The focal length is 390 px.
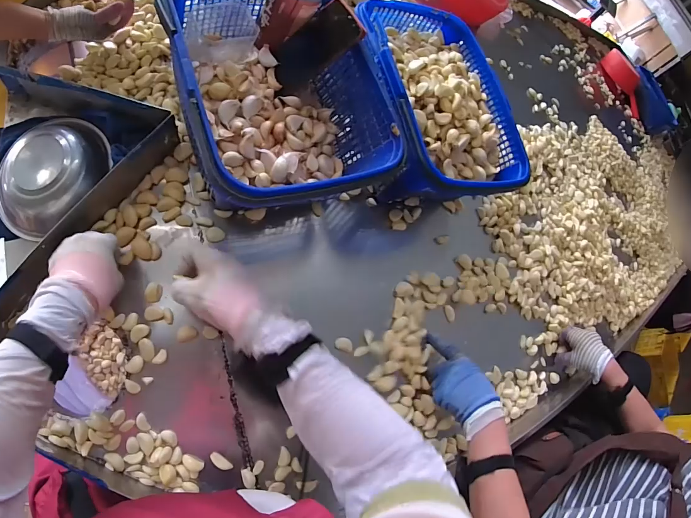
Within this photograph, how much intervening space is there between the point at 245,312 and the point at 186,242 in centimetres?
17.4

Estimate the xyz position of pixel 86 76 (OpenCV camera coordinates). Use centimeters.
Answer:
(-39.7, -30.6, 46.8)

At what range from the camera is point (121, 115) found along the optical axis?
42.8 centimetres

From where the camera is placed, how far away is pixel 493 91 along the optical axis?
1.875 feet

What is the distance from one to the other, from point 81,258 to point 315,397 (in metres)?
0.285

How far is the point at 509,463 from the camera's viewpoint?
418 millimetres

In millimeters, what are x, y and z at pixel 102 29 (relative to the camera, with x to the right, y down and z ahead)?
(-337, -358, 418)

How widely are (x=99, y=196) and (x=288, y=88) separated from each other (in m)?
0.297

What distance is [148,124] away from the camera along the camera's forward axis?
1.442 feet

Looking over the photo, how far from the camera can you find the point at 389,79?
0.468 meters

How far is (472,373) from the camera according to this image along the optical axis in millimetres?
517

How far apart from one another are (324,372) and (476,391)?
261mm

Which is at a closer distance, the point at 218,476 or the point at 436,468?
the point at 436,468

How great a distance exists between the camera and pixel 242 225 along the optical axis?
525mm

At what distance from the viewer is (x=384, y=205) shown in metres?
0.611

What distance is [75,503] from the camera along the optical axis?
1.079ft

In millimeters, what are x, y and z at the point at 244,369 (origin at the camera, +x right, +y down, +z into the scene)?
(-108, 124, 405)

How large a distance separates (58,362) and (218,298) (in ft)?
0.570

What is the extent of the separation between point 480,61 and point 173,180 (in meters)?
0.537
